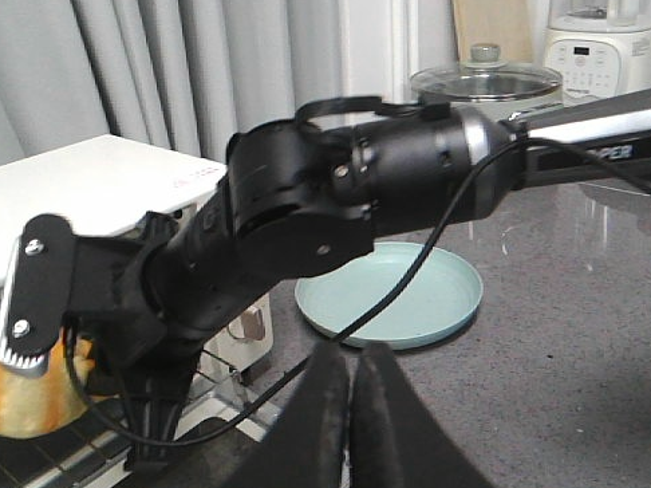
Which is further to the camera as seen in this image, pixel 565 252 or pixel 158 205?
pixel 565 252

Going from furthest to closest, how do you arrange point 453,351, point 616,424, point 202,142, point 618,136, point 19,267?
point 202,142 → point 453,351 → point 616,424 → point 19,267 → point 618,136

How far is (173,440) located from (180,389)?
0.088 feet

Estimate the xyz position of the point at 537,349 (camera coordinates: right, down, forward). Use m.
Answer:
(0.201, 0.099, 0.629)

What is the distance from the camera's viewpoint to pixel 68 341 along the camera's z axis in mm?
354

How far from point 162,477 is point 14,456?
0.106m

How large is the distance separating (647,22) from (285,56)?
72.7 cm

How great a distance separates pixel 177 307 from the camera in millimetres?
352

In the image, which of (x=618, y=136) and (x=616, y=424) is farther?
(x=616, y=424)

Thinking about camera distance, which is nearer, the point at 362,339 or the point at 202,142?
the point at 362,339

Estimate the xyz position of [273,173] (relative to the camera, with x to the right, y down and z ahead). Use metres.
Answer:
(-0.022, -0.031, 0.287)

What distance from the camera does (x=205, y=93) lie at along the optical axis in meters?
0.833

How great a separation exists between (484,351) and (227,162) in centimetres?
39.2

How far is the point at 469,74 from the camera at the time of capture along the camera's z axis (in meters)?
1.019

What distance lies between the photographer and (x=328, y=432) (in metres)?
0.085

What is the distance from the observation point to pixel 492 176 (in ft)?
0.956

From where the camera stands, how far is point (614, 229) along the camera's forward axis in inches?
32.67

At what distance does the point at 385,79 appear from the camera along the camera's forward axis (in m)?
1.070

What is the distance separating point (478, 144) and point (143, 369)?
0.718 feet

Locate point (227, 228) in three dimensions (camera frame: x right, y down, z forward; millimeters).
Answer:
(-46, -7, 311)

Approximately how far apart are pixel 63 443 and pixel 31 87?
1.229 feet

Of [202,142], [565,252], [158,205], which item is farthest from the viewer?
[202,142]

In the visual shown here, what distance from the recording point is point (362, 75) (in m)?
1.030
